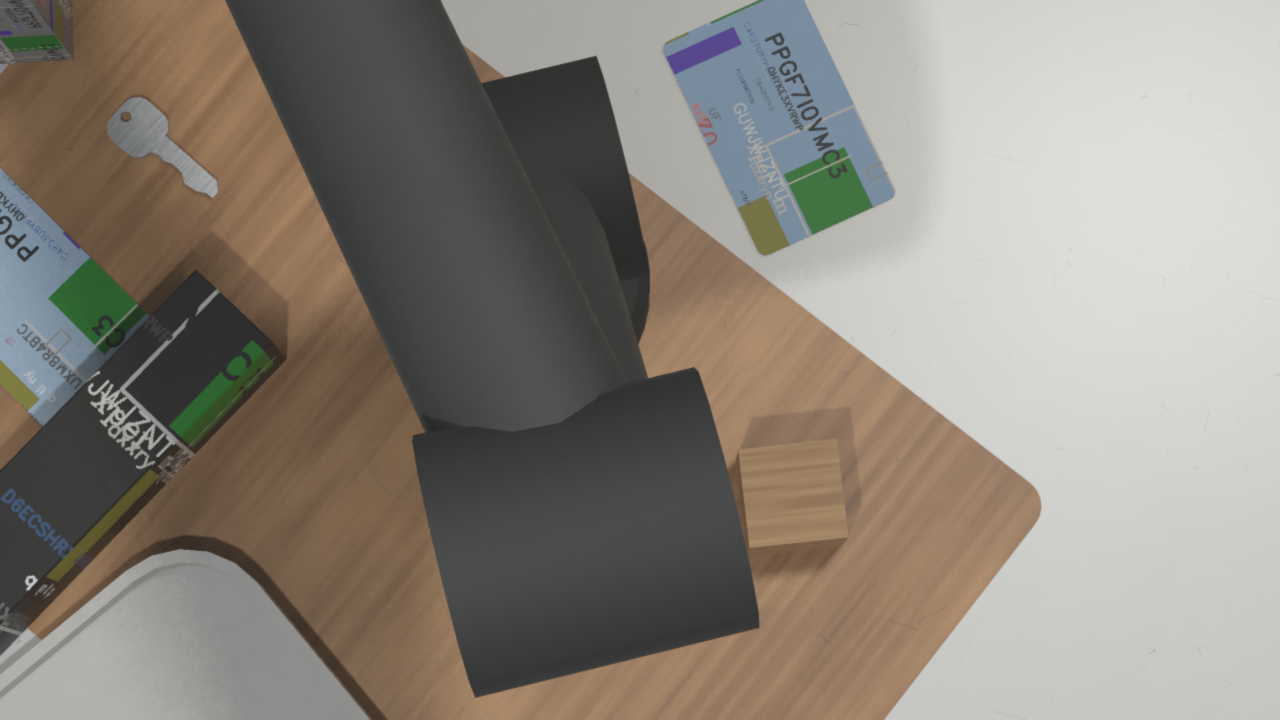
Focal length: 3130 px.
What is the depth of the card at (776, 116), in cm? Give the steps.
Actual size: about 8.5 cm
Edges: (728, 14), (829, 226)
Apparent size = sqrt((829 - 728)^2 + (226 - 14)^2) = 235 px
Depth = focal length * actual size / apparent size = 3130 * 8.5 / 235 = 113.2 cm
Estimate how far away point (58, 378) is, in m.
1.11
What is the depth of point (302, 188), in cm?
111.8
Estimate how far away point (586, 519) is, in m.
0.76
